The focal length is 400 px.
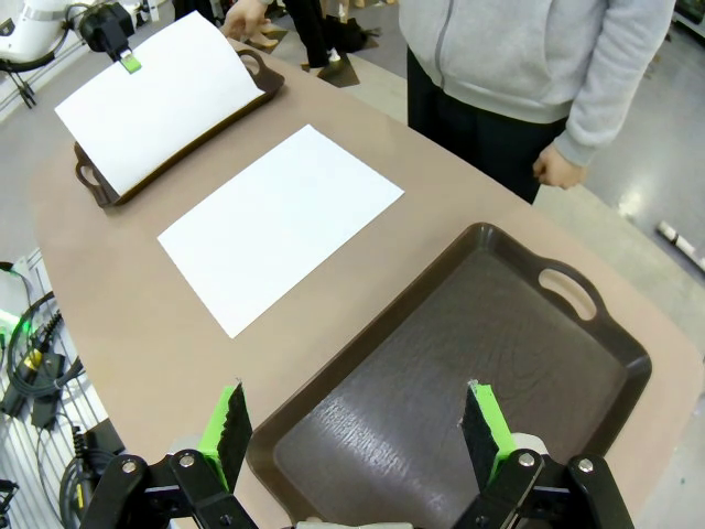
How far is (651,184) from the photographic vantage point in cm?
133.7

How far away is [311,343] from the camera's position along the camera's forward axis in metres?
0.460

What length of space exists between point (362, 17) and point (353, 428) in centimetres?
256.2

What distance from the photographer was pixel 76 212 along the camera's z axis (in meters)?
0.648

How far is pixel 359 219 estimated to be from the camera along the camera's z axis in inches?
20.66

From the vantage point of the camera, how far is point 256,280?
0.520 metres

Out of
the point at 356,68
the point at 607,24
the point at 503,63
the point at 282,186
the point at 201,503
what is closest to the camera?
the point at 201,503

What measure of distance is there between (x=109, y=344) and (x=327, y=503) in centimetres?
37.6

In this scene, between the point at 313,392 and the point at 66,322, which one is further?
the point at 66,322

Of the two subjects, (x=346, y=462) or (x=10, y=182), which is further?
(x=10, y=182)

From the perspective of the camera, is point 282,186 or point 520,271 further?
point 282,186

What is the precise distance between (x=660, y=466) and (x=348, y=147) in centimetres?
59.8

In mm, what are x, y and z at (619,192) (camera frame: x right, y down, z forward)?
(1125, -351, 1354)

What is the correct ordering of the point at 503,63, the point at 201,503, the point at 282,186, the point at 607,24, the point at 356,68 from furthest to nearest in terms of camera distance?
the point at 356,68 > the point at 282,186 > the point at 503,63 > the point at 607,24 > the point at 201,503

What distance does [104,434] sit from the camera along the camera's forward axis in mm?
509

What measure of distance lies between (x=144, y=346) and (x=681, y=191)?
1.983 m

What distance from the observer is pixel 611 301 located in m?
0.391

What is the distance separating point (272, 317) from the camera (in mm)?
489

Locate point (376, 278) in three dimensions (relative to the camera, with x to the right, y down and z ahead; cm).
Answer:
(3.7, 0.0, 47.8)

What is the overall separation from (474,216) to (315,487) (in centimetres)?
37.0

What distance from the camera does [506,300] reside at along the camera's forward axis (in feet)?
1.399

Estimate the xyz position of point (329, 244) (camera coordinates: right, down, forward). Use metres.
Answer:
(-0.020, -0.044, 0.518)

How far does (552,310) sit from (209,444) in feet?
1.335
